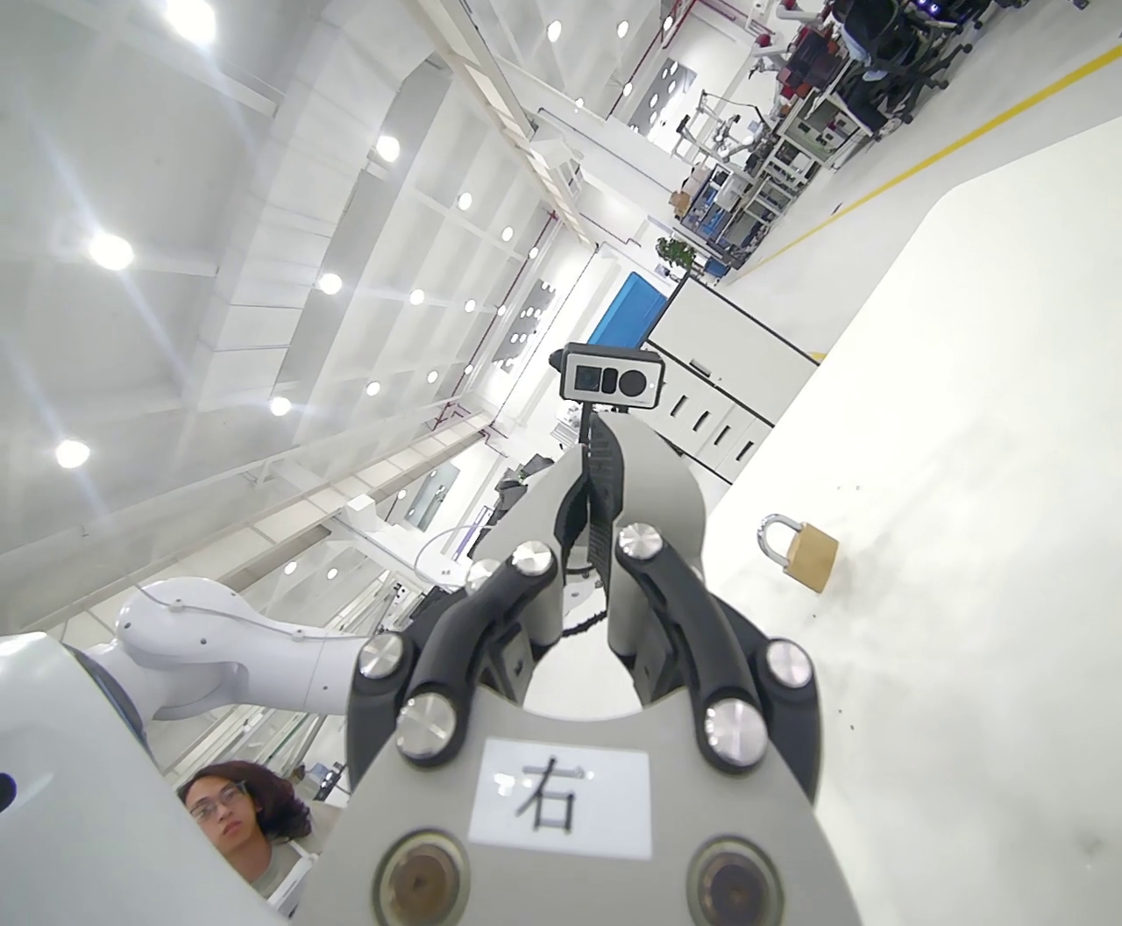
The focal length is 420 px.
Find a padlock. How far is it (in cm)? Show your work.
Position in the image: (809, 551)
Endpoints: (783, 571), (809, 525)
Apparent size = √((809 - 783)² + (571 - 525)²) = 53 px
Physical size ≈ 4.2 cm
Distance from the camera = focal length · physical size / apparent size = 420 · 4.2 / 53 = 33.3 cm
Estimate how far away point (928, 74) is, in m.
2.694
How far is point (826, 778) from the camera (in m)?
0.215
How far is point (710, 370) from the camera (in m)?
2.056
